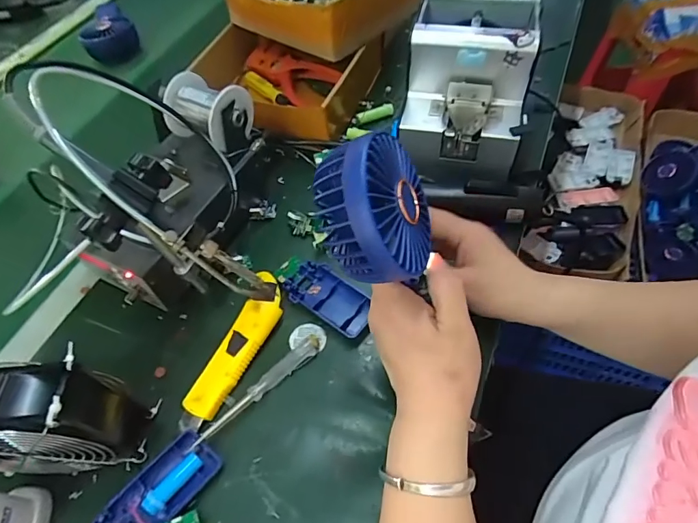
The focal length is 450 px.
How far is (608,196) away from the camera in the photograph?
86.2 cm

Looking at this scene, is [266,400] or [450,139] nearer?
[266,400]

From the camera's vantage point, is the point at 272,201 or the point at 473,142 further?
the point at 272,201

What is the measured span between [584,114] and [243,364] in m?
0.966

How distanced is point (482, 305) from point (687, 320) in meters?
0.165

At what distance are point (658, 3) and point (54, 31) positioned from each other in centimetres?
137.7

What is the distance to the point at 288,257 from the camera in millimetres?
498

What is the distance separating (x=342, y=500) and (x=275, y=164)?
0.388m

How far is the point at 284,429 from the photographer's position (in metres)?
0.376

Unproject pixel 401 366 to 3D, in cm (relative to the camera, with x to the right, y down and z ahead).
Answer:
(3.5, 7.0, 29.8)

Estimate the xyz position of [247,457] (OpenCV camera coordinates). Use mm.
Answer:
(-83, 161, 369)

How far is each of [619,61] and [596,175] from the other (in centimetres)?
71.8

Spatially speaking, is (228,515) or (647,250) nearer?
(228,515)

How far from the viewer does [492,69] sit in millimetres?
452

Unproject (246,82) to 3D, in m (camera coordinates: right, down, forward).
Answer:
(-0.149, -0.260, 0.652)

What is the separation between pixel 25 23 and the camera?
85.2cm

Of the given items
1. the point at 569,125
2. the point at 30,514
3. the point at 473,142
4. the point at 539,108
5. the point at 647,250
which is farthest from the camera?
the point at 569,125

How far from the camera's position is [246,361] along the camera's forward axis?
0.403 metres

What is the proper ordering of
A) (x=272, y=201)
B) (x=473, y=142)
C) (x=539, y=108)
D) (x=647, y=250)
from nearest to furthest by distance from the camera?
(x=473, y=142) → (x=272, y=201) → (x=539, y=108) → (x=647, y=250)

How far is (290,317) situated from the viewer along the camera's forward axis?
0.436 metres

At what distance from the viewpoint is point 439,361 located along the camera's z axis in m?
0.288

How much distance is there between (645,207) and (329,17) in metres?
0.640

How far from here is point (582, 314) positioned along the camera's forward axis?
0.372 meters
